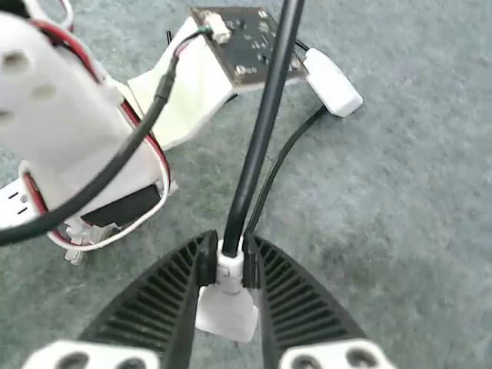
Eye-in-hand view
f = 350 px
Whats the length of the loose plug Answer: I'd put the loose plug at 2.4 in.
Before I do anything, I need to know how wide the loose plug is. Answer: 1.1 in
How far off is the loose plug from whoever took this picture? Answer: Close to 10.9 in.
